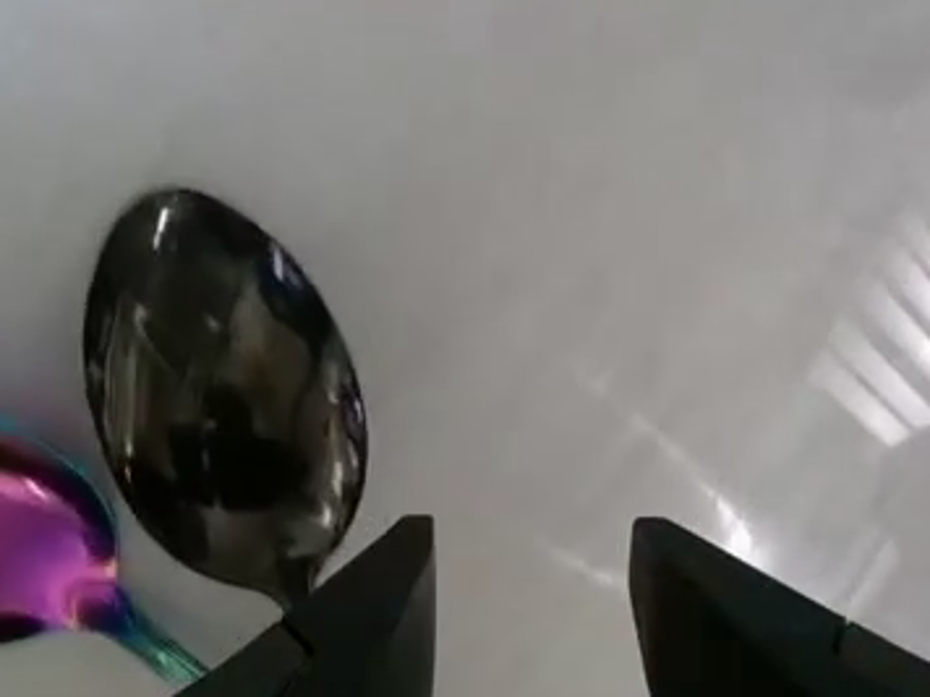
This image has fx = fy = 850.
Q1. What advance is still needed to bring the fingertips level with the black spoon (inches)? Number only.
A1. 2.2

